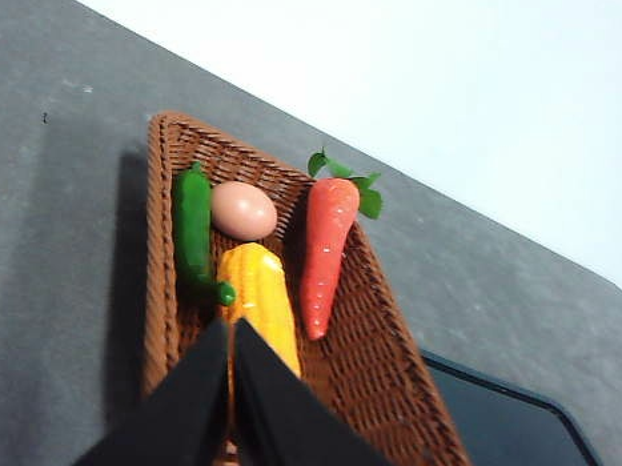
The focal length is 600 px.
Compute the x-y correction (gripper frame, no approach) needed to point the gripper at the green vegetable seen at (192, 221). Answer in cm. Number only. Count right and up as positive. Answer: (-2.8, -9.7)
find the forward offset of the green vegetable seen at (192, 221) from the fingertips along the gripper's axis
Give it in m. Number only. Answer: 0.281
